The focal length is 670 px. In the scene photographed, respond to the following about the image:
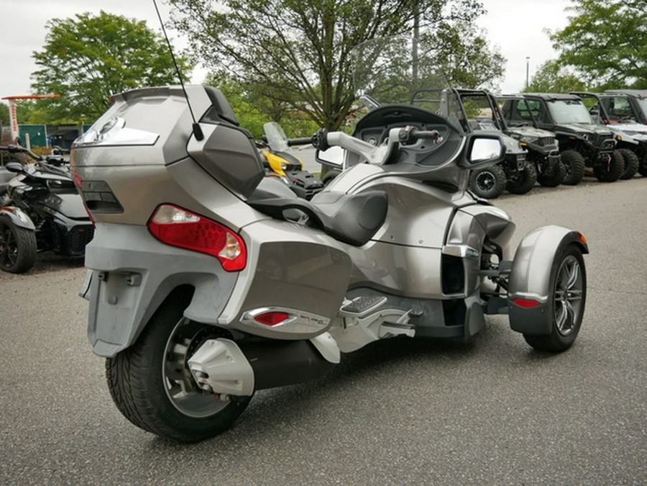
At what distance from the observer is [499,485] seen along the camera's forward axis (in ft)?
8.25

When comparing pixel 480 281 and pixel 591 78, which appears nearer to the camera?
pixel 480 281

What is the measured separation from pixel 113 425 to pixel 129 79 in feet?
86.2

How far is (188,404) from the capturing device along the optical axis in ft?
9.35

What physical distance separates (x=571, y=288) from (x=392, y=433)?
1.71 metres

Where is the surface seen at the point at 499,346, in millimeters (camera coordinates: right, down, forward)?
(1069, 627, 4086)

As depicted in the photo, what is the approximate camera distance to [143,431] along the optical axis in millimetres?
3027

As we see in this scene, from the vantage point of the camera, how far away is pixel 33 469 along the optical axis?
2.71 m

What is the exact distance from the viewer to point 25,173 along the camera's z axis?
730cm

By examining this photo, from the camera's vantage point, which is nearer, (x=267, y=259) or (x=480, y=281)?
(x=267, y=259)

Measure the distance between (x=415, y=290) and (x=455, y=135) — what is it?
979mm

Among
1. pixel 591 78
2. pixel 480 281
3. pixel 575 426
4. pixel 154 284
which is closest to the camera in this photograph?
pixel 154 284

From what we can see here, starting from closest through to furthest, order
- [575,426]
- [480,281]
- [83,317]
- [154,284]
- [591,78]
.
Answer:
[154,284] < [575,426] < [480,281] < [83,317] < [591,78]

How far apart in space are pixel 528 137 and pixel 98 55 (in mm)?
18898

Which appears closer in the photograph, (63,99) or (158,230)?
(158,230)

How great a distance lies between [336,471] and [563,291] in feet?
6.36

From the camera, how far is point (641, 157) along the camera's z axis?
18.3m

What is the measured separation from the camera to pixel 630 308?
489 centimetres

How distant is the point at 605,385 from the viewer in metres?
3.43

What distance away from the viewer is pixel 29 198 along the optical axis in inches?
288

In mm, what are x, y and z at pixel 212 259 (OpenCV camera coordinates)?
(-425, 63, 2584)

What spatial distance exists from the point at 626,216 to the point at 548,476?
8.64 meters

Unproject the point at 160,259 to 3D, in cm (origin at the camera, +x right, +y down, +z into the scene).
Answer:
(-61, 6, 253)
